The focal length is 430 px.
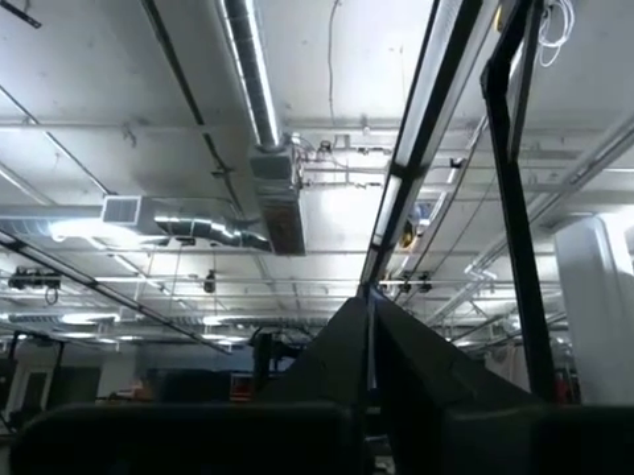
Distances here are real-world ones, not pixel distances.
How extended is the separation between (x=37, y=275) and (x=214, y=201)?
2.453 m

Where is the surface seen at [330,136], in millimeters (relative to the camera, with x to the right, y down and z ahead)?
(85, -612, 2597)

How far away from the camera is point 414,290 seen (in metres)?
4.483

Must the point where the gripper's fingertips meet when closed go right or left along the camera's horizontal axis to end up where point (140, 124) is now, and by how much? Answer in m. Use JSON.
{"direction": "left", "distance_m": 1.090}

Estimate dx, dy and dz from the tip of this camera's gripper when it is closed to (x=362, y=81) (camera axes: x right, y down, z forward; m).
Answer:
(0.225, -0.838, 2.124)

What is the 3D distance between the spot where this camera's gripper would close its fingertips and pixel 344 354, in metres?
0.037

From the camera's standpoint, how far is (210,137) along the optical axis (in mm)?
2732

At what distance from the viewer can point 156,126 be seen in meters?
2.657

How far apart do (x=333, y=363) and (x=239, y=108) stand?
2.599 m

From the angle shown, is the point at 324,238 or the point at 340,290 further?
the point at 340,290

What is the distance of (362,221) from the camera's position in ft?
11.183

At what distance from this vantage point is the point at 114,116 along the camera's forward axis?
2.593 m

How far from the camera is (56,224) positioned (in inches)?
130.32

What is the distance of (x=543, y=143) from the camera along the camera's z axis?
2.675 m

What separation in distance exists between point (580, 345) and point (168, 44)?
11.951 feet

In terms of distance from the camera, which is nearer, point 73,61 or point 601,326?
point 73,61

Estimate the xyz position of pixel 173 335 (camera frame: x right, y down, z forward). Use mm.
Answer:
(-1677, 1153, 5049)

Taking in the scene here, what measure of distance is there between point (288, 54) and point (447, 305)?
333.2 centimetres

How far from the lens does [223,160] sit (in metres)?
2.941

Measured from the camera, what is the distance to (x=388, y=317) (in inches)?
3.58

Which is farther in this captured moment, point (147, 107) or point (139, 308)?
point (139, 308)

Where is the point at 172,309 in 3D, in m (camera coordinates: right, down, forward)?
(-1.674, 0.834, 4.999)

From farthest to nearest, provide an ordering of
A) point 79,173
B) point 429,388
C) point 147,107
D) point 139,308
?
point 139,308 → point 79,173 → point 147,107 → point 429,388

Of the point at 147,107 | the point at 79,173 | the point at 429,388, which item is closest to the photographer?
the point at 429,388

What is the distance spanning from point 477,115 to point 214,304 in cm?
361.8

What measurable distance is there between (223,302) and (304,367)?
16.635ft

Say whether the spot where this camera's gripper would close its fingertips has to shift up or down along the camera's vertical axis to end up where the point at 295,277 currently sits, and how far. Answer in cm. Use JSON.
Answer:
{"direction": "down", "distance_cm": 40.4}
